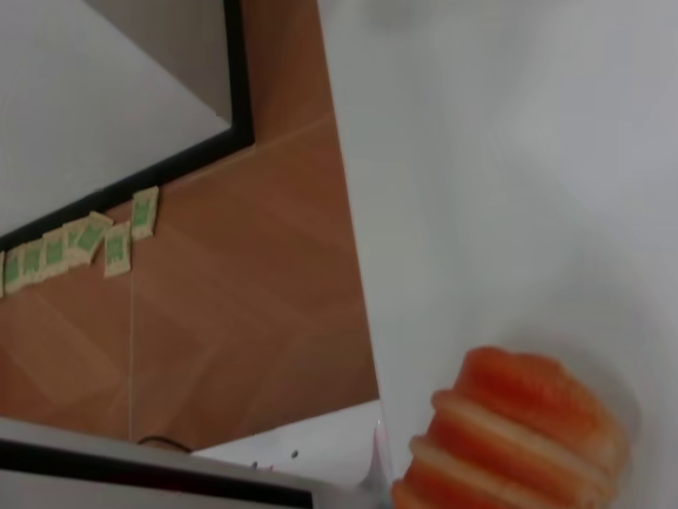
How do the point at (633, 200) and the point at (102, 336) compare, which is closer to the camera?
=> The point at (633, 200) is closer to the camera.
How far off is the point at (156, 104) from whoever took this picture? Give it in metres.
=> Maybe 1.30 metres.
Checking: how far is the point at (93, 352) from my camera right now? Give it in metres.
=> Depth: 1.46 metres.
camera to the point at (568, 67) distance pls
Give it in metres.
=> The camera is 0.28 metres from the point at (568, 67).
